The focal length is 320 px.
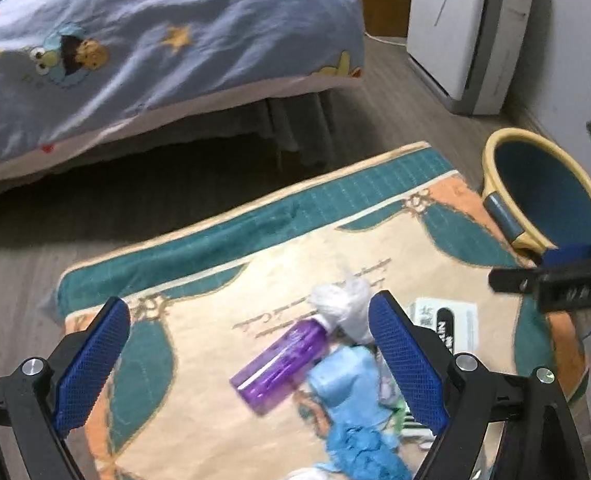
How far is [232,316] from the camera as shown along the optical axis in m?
0.293

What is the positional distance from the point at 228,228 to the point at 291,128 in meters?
0.286

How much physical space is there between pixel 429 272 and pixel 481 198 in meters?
0.143

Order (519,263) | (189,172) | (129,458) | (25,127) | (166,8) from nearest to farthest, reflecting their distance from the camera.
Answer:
(129,458), (519,263), (166,8), (25,127), (189,172)

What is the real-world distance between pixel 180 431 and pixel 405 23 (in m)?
1.599

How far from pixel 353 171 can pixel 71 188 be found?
0.725 metres

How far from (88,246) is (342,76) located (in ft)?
1.992

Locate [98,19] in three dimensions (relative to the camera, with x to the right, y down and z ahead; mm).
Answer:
(-293, -338, 334)

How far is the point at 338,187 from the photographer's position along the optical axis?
0.379 meters

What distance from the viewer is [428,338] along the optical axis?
89 mm

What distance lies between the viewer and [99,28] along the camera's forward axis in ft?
1.120

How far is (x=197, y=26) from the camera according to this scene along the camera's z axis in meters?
0.360

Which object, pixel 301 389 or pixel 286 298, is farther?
pixel 286 298

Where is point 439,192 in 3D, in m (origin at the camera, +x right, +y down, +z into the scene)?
(0.185, -0.056, 0.376)

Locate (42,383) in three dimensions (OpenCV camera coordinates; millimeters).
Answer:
(-62, 39, 56)

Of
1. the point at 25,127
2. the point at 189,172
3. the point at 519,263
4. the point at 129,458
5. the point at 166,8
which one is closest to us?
the point at 129,458

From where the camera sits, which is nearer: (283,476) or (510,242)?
(283,476)

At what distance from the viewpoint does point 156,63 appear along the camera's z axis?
38.5 cm

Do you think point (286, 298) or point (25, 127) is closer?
point (286, 298)

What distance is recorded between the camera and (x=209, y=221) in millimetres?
345

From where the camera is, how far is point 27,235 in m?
0.597

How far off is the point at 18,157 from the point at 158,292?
47.5 centimetres

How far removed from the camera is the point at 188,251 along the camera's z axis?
0.319 metres
